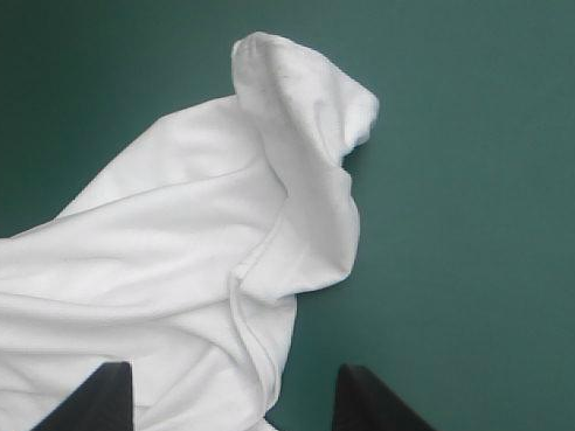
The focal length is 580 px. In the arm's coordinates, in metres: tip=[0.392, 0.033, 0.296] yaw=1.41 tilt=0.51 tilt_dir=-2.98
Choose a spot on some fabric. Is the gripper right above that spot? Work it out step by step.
Fabric: at (174, 265)
Where the gripper would land: (290, 353)
Error right in the picture ≈ -0.070 m
Error up in the picture ≈ 0.049 m
Picture right, in the arm's axes = (cos(yaw), sin(yaw)) = (cos(1.41), sin(1.41)) = (0.160, 0.987)
Picture up, in the arm's axes = (-sin(yaw), cos(yaw)) = (-0.987, 0.160)
Move = error right · picture right + error up · picture up = -0.070 · (0.160, 0.987) + 0.049 · (-0.987, 0.160) = (-0.060, -0.061) m
New position = tip + move = (0.392, 0.033) + (-0.060, -0.061) = (0.332, -0.028) m
Distance to move = √((-0.060)² + (-0.061)²) = 0.086 m
Lined up (within 0.02 m)? 0.086 ≥ 0.02, so no
